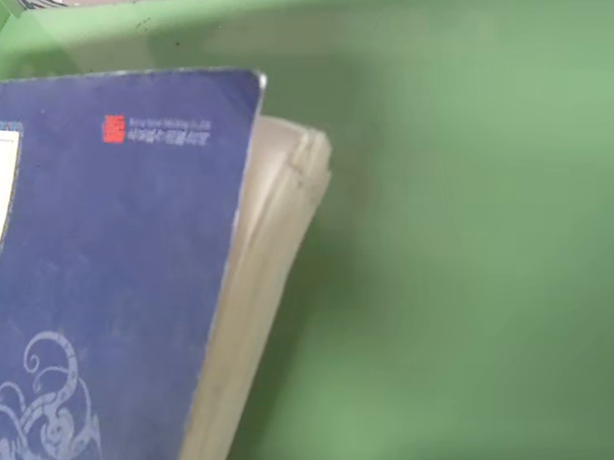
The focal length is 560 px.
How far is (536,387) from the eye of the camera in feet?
0.398

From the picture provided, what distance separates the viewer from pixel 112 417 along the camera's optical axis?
0.351 ft

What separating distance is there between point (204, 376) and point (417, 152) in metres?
0.076

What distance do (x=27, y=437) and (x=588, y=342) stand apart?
0.112 metres

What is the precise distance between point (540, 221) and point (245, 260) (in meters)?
0.062

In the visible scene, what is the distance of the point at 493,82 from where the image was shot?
15.5 cm

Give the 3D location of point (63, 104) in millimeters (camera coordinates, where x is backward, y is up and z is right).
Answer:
(-136, 31, -61)

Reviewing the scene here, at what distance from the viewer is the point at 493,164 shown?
14.5cm

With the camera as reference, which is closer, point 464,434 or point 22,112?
point 464,434

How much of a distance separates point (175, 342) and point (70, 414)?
30 mm

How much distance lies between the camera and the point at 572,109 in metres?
0.146

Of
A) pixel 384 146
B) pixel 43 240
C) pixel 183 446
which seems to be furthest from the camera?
pixel 384 146

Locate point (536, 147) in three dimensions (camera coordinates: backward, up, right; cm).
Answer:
(-14.4, 1.6, 4.5)

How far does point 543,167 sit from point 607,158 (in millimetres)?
10

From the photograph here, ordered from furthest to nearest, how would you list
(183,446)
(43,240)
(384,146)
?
(384,146) > (43,240) > (183,446)

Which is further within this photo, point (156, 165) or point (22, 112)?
point (22, 112)

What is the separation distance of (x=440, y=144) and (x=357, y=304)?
0.135ft

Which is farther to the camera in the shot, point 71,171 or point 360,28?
point 360,28

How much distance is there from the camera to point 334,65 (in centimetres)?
17.2

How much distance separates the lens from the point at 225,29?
0.195m

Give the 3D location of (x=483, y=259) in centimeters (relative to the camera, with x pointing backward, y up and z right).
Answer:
(-13.6, -0.6, 3.3)

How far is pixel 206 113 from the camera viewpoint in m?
0.114

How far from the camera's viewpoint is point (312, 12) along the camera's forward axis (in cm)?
18.4
